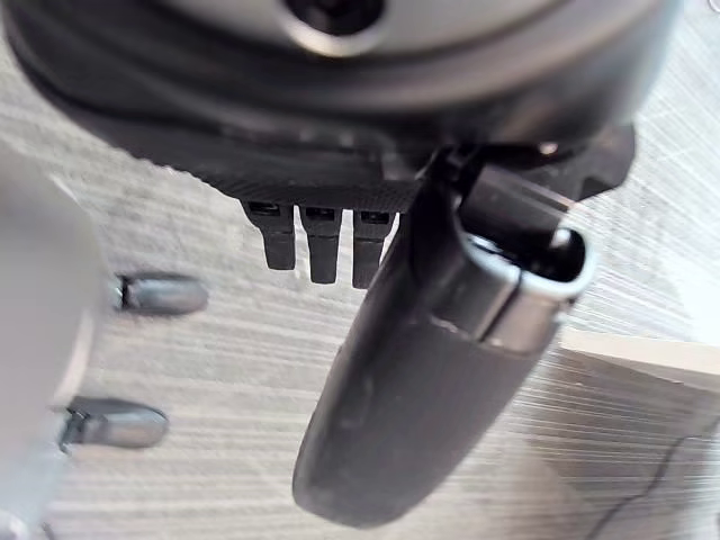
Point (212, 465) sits 22.9in from the camera.
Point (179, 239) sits 21.9in from the camera.
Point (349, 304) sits 26.7in from the camera.
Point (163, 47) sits 1.4in from the camera.
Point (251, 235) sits 23.8in from the camera.
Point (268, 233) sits 5.5in from the camera.
